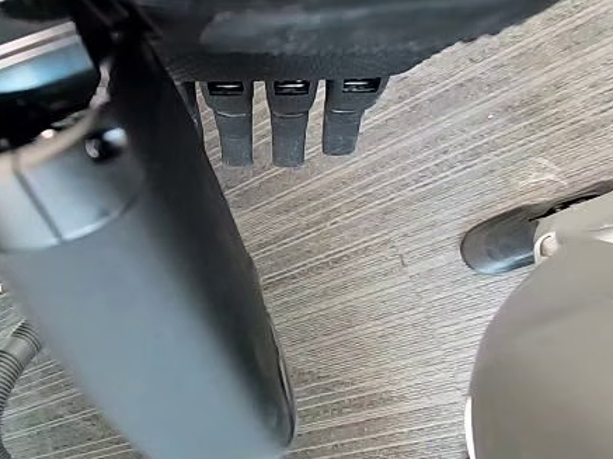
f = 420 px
<question>depth of the point at column 121, row 390
Report lengths in inches. Return JSON.</question>
<answer>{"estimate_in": 2.5}</answer>
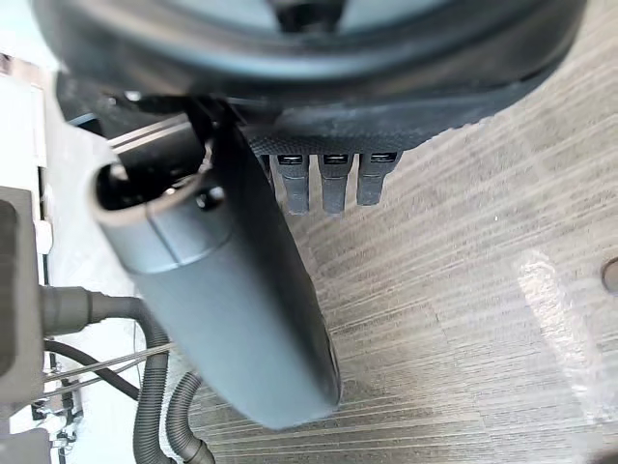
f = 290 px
<question>depth of the point at column 414, row 194
Report lengths in inches. Return JSON.</question>
<answer>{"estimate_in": 25.6}</answer>
